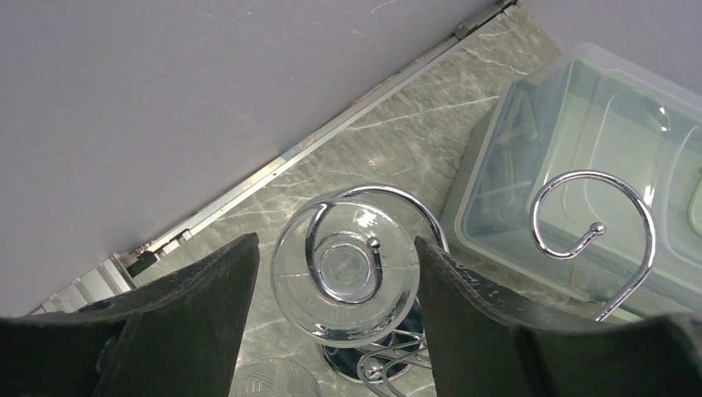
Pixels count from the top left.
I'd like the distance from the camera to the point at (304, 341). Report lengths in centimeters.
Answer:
Depth: 44.9cm.
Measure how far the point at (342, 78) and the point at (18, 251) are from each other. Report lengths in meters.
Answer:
My estimate is 0.343m.
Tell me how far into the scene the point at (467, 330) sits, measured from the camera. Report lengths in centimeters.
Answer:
It's 7.9cm away.
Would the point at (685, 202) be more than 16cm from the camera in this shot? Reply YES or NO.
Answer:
YES
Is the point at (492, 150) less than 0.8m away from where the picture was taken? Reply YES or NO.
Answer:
YES
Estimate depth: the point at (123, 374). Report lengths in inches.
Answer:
Its depth is about 2.5in.
